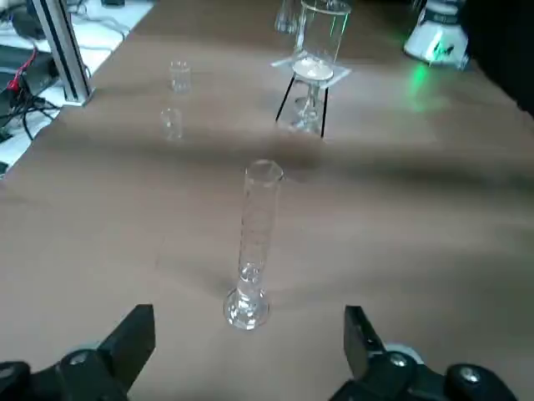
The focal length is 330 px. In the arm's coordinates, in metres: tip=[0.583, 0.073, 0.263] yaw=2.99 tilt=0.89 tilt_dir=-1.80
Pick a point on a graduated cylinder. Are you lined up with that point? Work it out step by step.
Graduated cylinder: pixel (254, 242)
Spot straight below the gripper: below the image
Offset right in the image ≈ 0.002 m
Offset up in the image ≈ 0.127 m
Image right, in the arm's axes = (cos(yaw), sin(yaw)) = (cos(2.99), sin(2.99)) = (-0.989, 0.151)
Image up, in the arm's axes = (-sin(yaw), cos(yaw)) = (-0.151, -0.989)
Move = offset right × image right + offset up × image up = 0.002 × (-0.989, 0.151) + 0.127 × (-0.151, -0.989) = (-0.021, -0.125) m
New position = tip + move = (0.583, 0.073) + (-0.021, -0.125) = (0.562, -0.052) m
Distance to move = √((-0.021)² + (-0.125)²) = 0.127 m
Lined up (within 0.02 m)? 0.127 ≥ 0.02, so no
